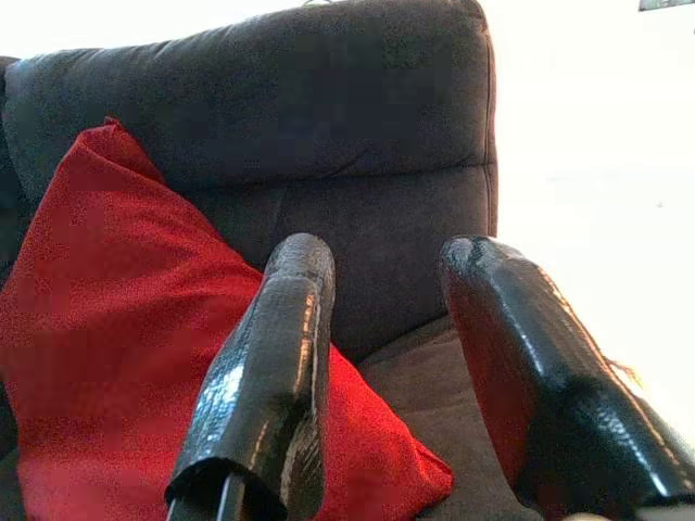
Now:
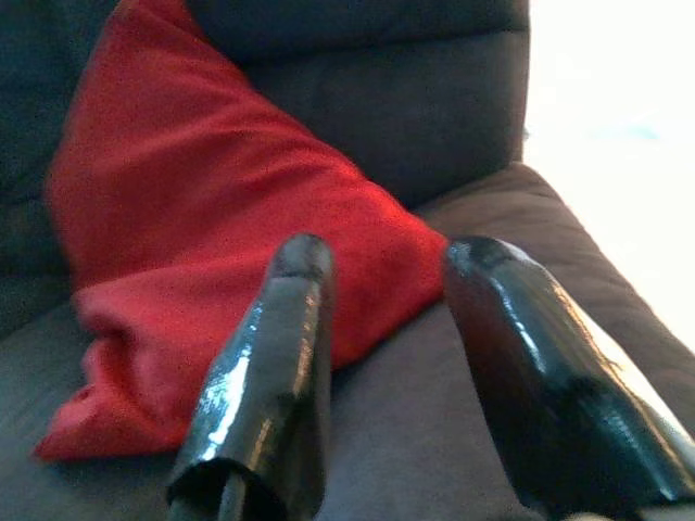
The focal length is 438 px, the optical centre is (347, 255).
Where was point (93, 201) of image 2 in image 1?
[37, 366]
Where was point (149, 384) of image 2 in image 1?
out of view
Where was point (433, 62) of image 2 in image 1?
[397, 199]
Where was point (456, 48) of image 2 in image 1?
[419, 185]
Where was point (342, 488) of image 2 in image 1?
out of view
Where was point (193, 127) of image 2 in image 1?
[145, 289]
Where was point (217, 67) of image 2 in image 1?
[171, 213]
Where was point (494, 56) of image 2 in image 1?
[459, 192]
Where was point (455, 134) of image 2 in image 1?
[423, 272]
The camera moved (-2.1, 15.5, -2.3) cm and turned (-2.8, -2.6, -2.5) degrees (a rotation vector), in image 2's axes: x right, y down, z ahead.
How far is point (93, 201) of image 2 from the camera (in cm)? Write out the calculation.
Match in image 1: (37, 366)
Lens distortion: small
Without the rotation = (37, 366) rotated by (2.8, 2.6, 2.5) degrees = (65, 328)
Parallax in y = 328 - 201 = 127 px
Pixels from centre = 328 - 255 = 73 px
Depth = (focal length * move down - pixels from centre * move ahead) / parallax = (438 * 15.5 - 73 * (-2.3)) / 127 = (6789 - (-167.9)) / 127 = 6956.9 / 127 = 54.8 cm
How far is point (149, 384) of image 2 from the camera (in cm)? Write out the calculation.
Match in image 1: out of view, so can't triangulate
Depth ≈ 34.8 cm
